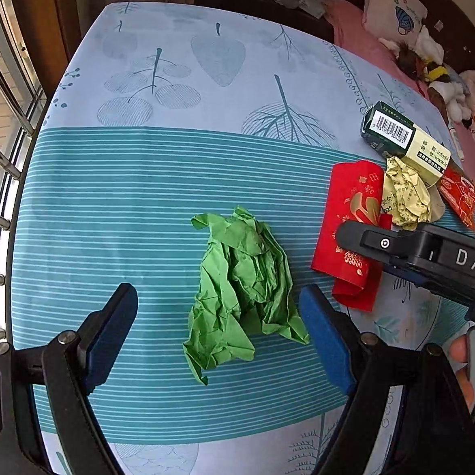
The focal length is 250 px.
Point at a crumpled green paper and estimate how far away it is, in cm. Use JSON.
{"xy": [241, 293], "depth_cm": 12.0}
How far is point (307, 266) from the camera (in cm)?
17.1
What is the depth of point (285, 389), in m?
0.14
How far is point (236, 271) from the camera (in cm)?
12.0
